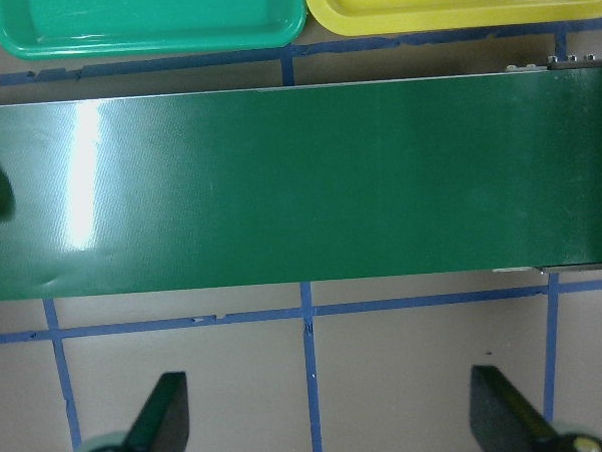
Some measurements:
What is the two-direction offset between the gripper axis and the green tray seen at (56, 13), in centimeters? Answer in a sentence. Correction is 21.0 cm left and 20.2 cm up.
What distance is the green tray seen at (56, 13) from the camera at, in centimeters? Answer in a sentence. I'd estimate 38.6 cm.
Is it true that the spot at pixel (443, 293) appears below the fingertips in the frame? No.
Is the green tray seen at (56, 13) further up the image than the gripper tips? Yes.
